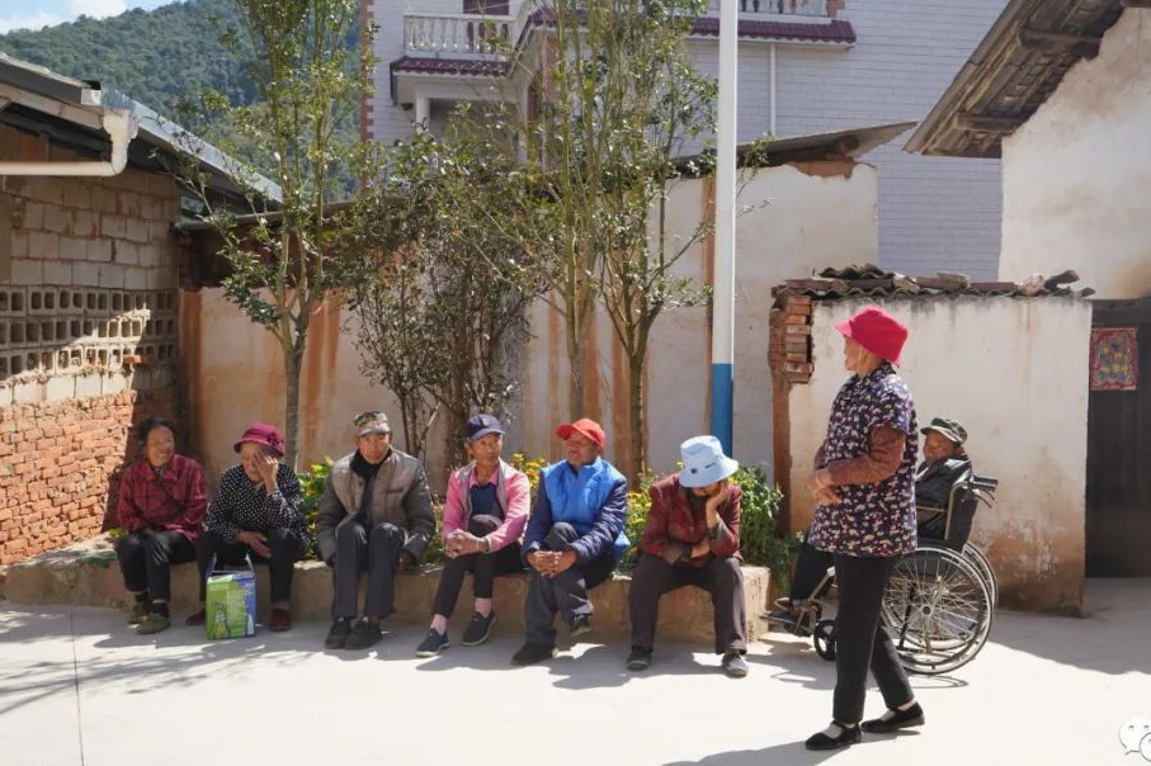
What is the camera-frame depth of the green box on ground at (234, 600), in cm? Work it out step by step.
Opposite edges: (230, 570), (230, 639)
Real size across the view ≈ 36.4 cm
Size in the image = 639 − 570 = 69 px
Focal length ≈ 1290 px
Depth = focal length × real size ÷ size in the image = 1290 × 36.4 ÷ 69 = 680.5 cm
